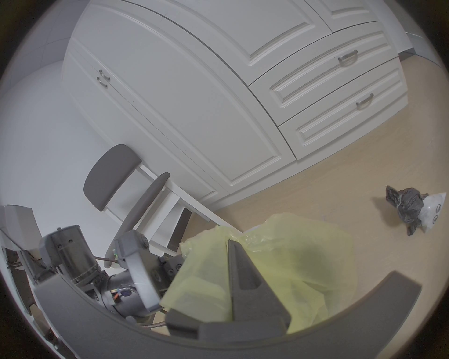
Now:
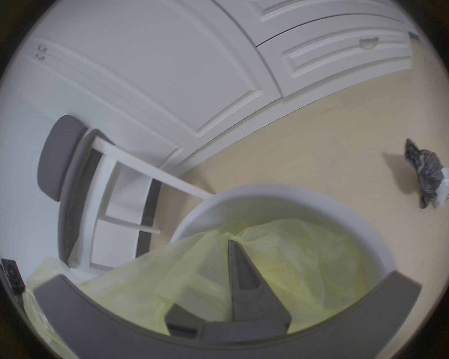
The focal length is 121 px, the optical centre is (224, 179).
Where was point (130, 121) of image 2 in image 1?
[181, 165]
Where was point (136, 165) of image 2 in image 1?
[193, 202]
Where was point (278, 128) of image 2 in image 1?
[294, 182]
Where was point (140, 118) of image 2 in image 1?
[190, 165]
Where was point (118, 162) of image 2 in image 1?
[180, 198]
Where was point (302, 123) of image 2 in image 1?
[311, 178]
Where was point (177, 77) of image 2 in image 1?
[223, 143]
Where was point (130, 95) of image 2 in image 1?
[186, 148]
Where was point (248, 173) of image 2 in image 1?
[269, 216]
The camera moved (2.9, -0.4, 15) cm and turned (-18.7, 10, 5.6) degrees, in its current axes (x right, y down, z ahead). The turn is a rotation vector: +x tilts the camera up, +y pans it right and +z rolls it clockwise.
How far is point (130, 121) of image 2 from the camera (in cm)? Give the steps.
Same point in image 1: (181, 165)
Lens distortion: too large to triangulate
Depth by eye ~ 38.0 cm
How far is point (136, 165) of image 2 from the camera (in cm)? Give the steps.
Same point in image 1: (193, 202)
Lens distortion: too large to triangulate
Depth by eye ~ 24.6 cm
